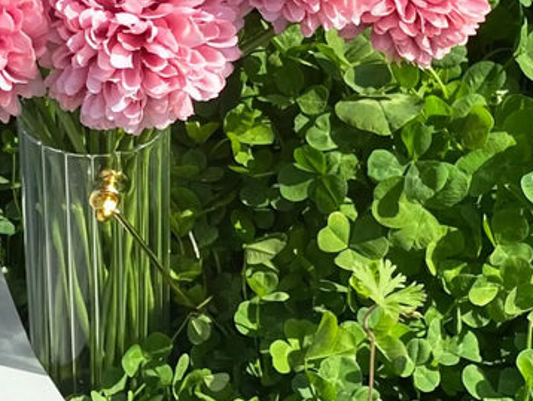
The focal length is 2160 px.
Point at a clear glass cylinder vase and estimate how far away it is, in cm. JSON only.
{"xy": [93, 242], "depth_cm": 108.8}
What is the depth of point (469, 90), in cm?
118.1
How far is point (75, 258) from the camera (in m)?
1.10
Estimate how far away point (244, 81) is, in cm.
121.2
